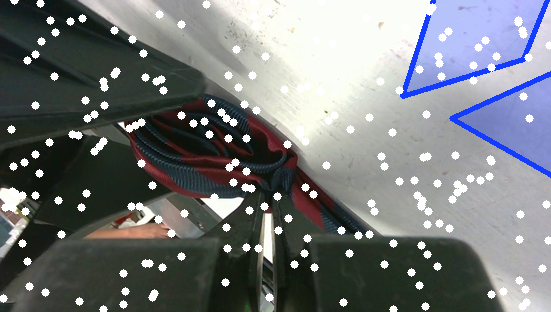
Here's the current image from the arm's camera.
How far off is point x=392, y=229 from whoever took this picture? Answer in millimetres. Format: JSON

{"estimate_mm": 129}

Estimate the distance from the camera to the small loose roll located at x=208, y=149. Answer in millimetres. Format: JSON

{"estimate_mm": 145}

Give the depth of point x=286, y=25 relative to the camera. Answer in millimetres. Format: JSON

{"estimate_mm": 90}

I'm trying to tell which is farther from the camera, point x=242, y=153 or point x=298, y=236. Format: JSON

{"estimate": "point x=242, y=153"}

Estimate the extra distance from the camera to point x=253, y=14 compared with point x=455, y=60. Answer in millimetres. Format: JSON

{"estimate_mm": 29}

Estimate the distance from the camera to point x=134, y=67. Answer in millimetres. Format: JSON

{"estimate_mm": 98}

